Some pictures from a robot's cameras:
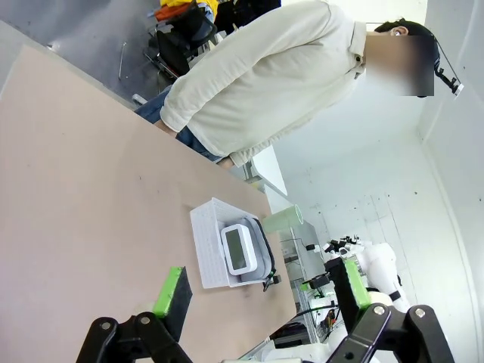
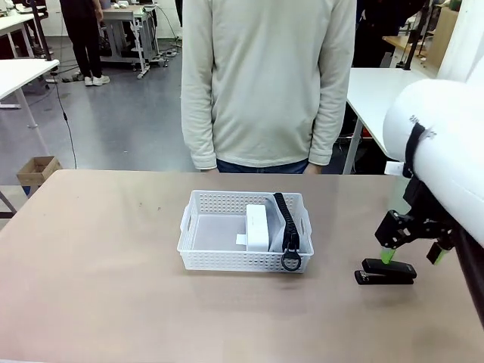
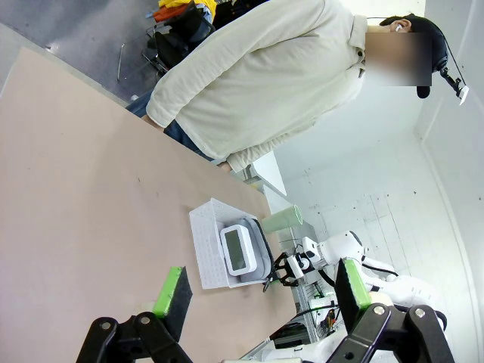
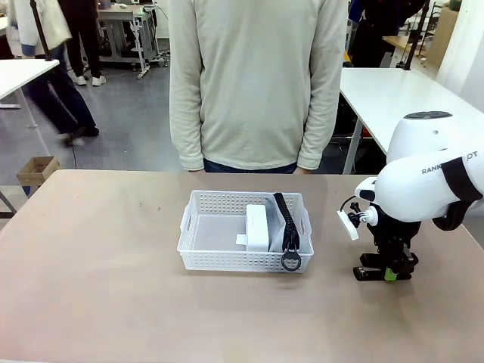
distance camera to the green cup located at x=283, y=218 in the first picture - 1.10 m
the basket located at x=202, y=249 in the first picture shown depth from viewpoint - 0.62 m
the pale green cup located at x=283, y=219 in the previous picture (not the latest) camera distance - 1.10 m
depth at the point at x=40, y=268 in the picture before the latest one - 0.28 m
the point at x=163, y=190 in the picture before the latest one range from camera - 0.60 m
